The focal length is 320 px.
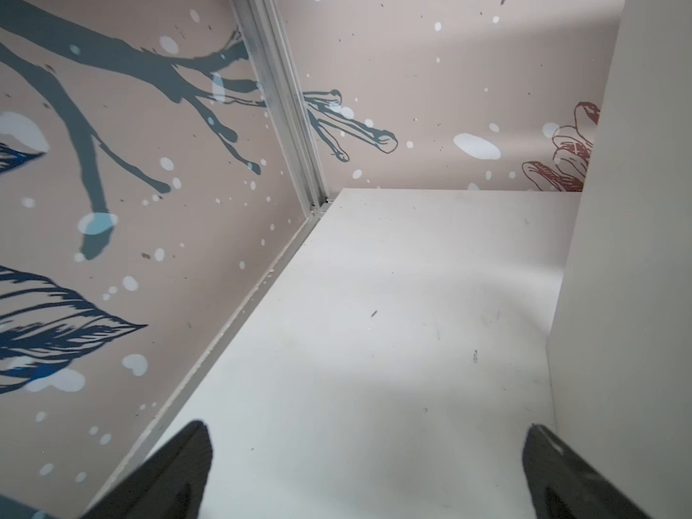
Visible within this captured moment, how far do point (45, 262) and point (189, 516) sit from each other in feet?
0.891

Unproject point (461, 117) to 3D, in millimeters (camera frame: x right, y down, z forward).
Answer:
(156, -179, 421)

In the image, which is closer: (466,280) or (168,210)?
(466,280)

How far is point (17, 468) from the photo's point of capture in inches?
10.46

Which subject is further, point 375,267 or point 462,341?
point 375,267

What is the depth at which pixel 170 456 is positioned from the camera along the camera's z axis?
0.082 metres

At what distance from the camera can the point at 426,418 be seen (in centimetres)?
23.8

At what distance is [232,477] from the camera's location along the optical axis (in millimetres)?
245

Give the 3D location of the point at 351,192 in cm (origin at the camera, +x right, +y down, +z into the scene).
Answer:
(1.0, -10.1, 51.9)

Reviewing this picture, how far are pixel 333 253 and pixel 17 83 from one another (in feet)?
0.975

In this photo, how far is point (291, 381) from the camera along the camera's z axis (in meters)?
0.292

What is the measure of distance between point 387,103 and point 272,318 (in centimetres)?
31.3

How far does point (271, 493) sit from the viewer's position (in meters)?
0.230

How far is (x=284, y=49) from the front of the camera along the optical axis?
449 millimetres

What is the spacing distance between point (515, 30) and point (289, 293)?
37.9 centimetres

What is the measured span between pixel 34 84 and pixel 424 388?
14.38 inches

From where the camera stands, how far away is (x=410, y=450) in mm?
226

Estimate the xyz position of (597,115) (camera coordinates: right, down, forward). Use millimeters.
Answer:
(300, -160, 360)

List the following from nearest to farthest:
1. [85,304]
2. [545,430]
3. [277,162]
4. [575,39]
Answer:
[545,430], [85,304], [575,39], [277,162]

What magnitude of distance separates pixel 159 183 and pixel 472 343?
338 mm

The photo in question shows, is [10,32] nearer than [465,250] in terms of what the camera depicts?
Yes

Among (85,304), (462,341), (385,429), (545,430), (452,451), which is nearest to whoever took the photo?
(545,430)

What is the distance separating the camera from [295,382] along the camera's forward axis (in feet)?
0.952
